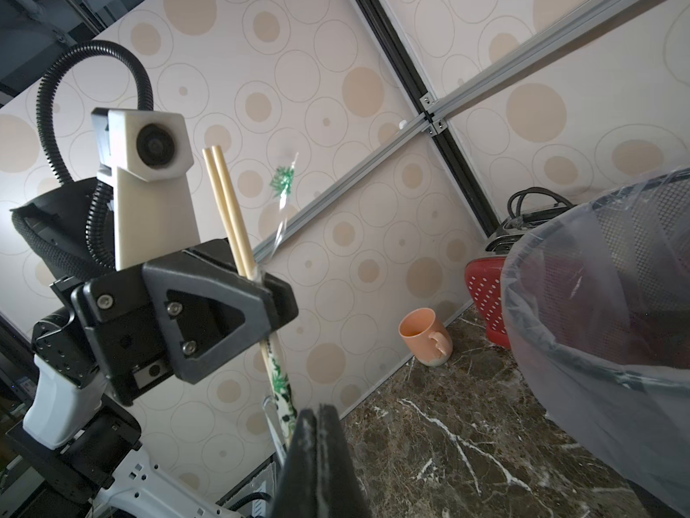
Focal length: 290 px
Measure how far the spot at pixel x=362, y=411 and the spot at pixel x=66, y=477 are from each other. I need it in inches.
~21.0 inches
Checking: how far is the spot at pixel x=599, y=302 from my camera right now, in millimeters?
Approximately 351 millimeters.
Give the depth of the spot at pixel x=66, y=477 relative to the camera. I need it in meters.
It's 0.316 meters away.
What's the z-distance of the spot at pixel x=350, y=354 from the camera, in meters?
Depth: 0.771 meters.
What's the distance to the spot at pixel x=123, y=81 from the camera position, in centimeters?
Somewhere near 55.2 centimeters.
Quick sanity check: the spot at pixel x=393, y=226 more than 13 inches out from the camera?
yes
